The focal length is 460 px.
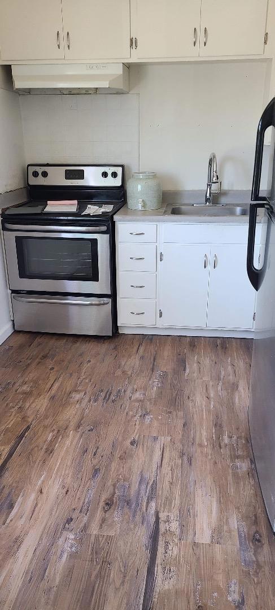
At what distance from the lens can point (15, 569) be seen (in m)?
1.51

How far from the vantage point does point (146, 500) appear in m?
1.79

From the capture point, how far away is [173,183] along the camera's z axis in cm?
344

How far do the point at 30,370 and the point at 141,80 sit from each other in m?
2.12

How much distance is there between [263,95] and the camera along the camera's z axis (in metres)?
3.16

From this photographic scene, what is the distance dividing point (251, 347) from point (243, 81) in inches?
70.9

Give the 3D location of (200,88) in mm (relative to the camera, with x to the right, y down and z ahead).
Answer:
(439, -1499, 3219)

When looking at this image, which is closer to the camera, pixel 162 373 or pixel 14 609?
pixel 14 609

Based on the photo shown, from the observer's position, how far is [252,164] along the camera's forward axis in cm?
331

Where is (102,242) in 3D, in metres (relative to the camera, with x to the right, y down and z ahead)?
(-0.22, -0.40, 2.96)

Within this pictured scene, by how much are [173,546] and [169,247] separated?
185 centimetres

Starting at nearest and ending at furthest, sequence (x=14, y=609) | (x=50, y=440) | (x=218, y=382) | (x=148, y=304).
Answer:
(x=14, y=609) < (x=50, y=440) < (x=218, y=382) < (x=148, y=304)

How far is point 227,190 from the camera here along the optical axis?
3.38 m

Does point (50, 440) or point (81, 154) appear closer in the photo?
point (50, 440)

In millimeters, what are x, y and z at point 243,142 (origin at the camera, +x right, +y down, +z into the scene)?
(746, -1150, 3275)

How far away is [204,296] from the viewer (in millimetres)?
3078

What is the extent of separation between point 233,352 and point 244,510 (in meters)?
1.37

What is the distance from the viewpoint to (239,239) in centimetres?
292

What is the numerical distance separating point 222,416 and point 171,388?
362 millimetres

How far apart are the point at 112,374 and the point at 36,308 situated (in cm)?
82

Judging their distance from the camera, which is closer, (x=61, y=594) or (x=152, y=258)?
(x=61, y=594)

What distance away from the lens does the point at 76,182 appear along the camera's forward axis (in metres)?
3.46

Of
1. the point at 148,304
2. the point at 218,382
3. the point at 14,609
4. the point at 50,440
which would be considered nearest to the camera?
the point at 14,609
